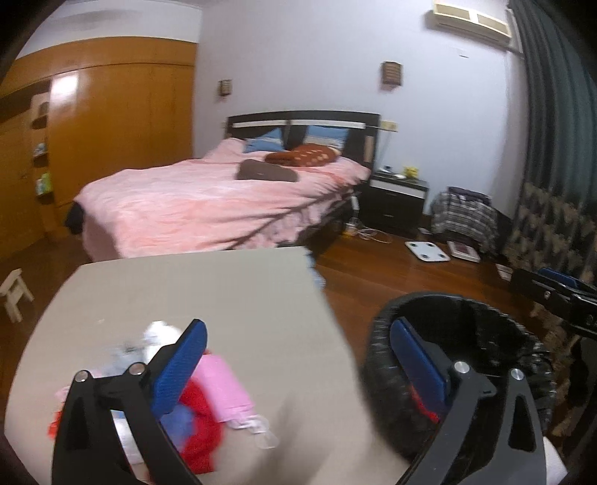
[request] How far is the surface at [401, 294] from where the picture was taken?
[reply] That's 114.1 centimeters.
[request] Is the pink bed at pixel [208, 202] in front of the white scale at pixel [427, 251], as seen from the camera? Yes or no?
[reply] yes
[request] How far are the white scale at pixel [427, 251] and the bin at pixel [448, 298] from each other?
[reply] About 140.9 centimeters.
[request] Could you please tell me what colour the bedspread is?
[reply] The bedspread is pink.
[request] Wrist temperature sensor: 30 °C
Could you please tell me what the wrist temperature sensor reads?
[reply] The wrist temperature sensor reads 30 °C.
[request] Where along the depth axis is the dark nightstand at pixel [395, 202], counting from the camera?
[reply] I'd say 169.6 centimeters.
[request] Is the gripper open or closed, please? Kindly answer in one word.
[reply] Open
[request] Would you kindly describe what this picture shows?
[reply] A gripper is held over a table with a small pile of soft, colourful items, beside a lined bin, in a bedroom with a large bed, a nightstand and a wooden wardrobe.
